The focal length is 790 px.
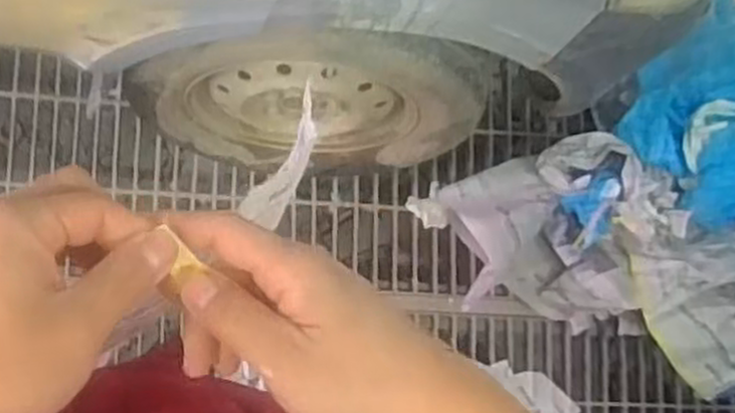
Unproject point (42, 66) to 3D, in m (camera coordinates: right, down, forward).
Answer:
(-0.615, -0.268, 1.457)

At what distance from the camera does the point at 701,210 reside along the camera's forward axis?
5.273 ft

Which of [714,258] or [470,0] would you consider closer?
[470,0]

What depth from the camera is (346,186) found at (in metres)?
1.65

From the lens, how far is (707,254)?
161.8cm

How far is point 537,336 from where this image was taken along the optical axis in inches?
66.73

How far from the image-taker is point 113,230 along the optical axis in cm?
33.4

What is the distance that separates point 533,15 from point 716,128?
70.5 centimetres

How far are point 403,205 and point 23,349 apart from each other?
139.1 cm

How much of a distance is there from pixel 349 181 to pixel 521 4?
2.405 ft

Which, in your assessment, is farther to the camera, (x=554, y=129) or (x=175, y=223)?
(x=554, y=129)

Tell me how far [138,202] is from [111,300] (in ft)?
4.15

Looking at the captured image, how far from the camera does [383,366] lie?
1.105 ft

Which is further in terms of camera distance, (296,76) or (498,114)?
(498,114)

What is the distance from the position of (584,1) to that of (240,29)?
38.8 cm

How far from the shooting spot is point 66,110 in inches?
59.41

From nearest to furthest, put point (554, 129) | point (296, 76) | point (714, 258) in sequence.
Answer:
point (296, 76) < point (714, 258) < point (554, 129)

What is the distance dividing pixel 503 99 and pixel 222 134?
26.61 inches

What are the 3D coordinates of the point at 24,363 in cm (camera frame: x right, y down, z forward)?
(-13.4, 6.1, 28.9)

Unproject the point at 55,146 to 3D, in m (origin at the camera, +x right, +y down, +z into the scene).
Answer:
(-0.618, -0.124, 1.516)

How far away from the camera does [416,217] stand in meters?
1.66

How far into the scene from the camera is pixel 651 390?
175.8 cm

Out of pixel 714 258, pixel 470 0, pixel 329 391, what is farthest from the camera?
pixel 714 258
